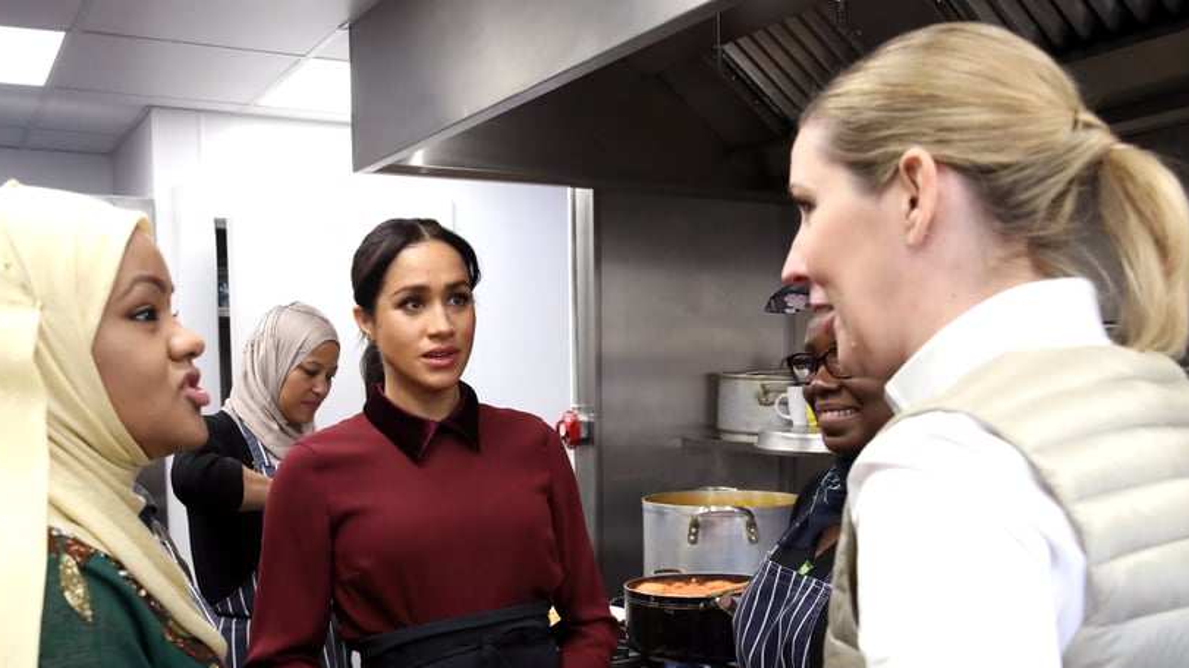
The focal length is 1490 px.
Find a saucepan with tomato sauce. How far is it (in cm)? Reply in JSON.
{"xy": [683, 615], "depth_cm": 309.0}
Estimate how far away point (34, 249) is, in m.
1.93
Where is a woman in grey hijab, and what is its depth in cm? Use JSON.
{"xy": [248, 473], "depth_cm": 334.4}
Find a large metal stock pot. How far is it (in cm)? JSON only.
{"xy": [711, 528], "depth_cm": 341.5}
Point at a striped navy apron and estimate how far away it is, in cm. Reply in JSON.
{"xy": [242, 621], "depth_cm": 335.3}
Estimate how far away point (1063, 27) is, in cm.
297.7
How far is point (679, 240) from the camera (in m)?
3.89
